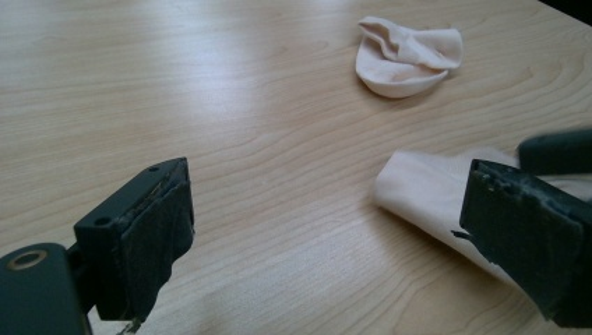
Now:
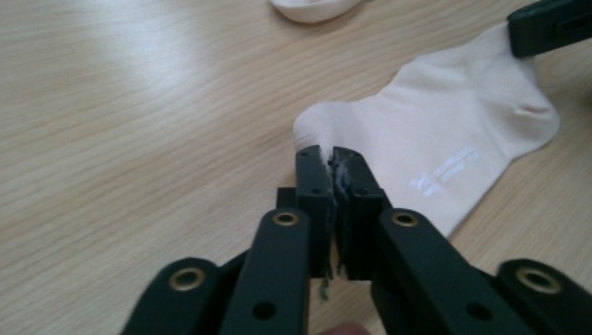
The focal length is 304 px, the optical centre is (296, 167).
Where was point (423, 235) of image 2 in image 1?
on the gripper
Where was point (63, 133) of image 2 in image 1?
hidden
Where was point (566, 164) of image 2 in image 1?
out of view
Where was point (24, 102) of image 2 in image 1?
[143, 144]
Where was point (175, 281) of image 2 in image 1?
on the gripper
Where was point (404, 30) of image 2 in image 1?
[480, 112]
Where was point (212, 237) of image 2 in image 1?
[296, 305]
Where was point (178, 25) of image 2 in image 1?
[272, 85]
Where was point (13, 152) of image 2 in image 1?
hidden
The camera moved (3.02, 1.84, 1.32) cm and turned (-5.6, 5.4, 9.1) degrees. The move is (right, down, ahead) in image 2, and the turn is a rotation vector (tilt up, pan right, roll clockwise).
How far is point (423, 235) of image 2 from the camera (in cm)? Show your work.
Same point in image 1: it moves with the camera, so can't triangulate
Depth ≈ 6.8 cm
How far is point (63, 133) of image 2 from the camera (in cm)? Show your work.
Same point in image 1: hidden, so can't triangulate
Depth ≈ 14.5 cm
